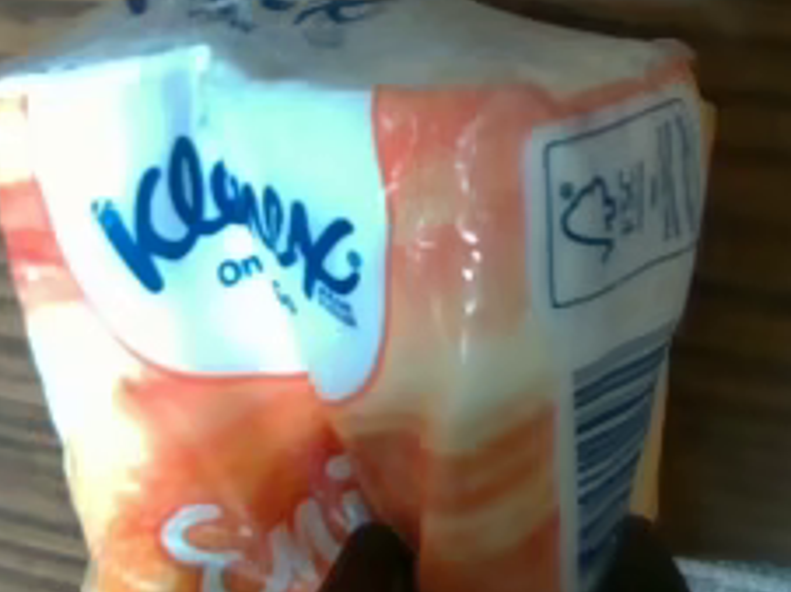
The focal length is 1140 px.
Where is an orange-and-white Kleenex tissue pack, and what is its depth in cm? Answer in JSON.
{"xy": [348, 180], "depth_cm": 7.2}
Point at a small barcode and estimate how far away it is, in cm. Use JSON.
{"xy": [610, 394], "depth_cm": 7.7}
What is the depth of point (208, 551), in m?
0.088
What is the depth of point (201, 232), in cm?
8.0
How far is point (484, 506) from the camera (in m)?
0.075
